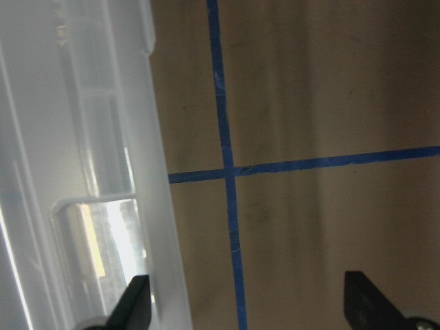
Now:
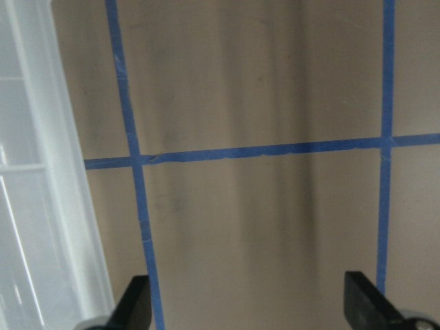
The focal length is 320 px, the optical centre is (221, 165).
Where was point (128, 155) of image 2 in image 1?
[222, 167]
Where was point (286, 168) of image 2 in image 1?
[372, 175]
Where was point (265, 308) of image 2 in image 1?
hidden
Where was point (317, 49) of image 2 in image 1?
[404, 64]
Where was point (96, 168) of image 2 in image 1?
[191, 181]
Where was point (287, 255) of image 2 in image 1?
[371, 259]
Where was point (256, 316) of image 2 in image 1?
[339, 321]
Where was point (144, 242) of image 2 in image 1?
[233, 252]
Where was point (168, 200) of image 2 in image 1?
[258, 210]
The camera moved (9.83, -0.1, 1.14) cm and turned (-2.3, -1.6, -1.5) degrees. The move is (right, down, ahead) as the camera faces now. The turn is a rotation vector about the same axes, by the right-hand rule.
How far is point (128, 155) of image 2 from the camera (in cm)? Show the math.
Match in image 1: (222, 167)
Lens distortion: small
Corrected for the turn = (222, 167) rotated by (2.3, 1.6, 1.5) degrees = (231, 154)
Shift in x = 231 − 128 = 103 px
Pixels from centre = 231 − 221 = 10 px
Depth = (focal length × move right − pixels from centre × move ahead) ÷ shift = (320 × 9.83 − 10 × 1.14) ÷ 103 = (3145.6 − 11.4) ÷ 103 = 3134.2 ÷ 103 = 30.4 cm
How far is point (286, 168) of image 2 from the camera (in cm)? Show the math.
Match in image 1: (372, 175)
Lens distortion: small
Corrected for the turn = (372, 175) rotated by (2.3, 1.6, 1.5) degrees = (383, 166)
Shift in x = 383 − 286 = 97 px
Pixels from centre = 383 − 221 = 162 px
Depth = (focal length × move right − pixels from centre × move ahead) ÷ shift = (320 × 9.83 − 162 × 1.14) ÷ 97 = (3145.6 − 184.68) ÷ 97 = 2960.92 ÷ 97 = 30.5 cm
